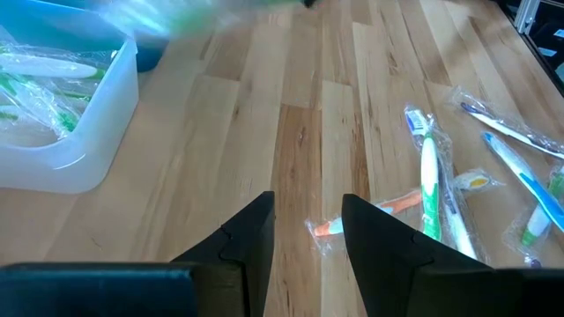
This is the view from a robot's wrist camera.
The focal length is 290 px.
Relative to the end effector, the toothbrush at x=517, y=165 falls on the right.
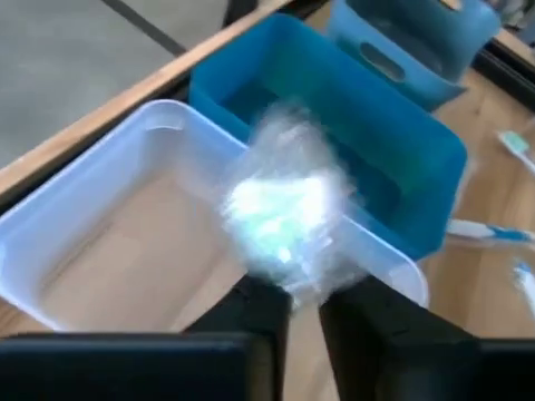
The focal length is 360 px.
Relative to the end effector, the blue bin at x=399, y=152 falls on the right.
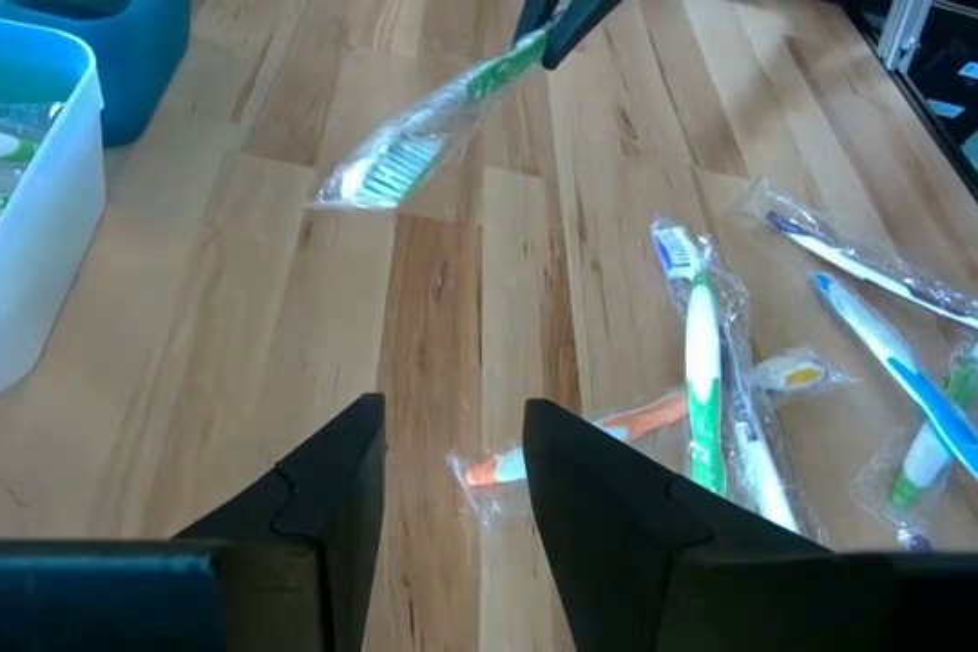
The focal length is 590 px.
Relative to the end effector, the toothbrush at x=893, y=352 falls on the right.
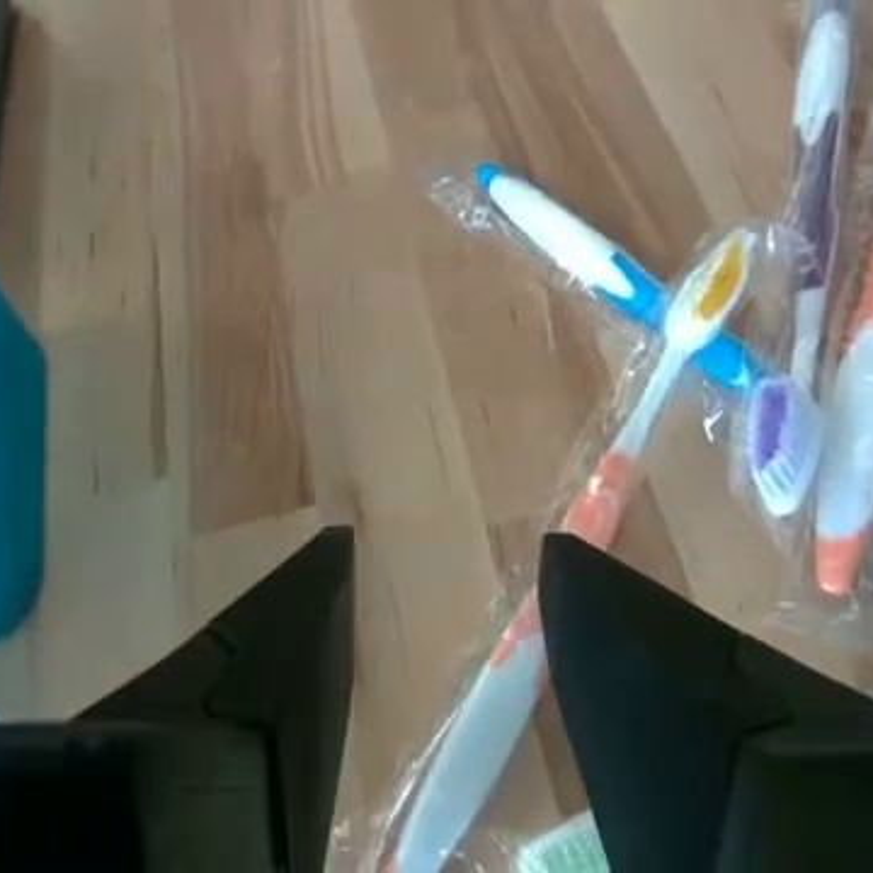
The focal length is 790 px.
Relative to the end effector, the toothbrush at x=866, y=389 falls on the right.
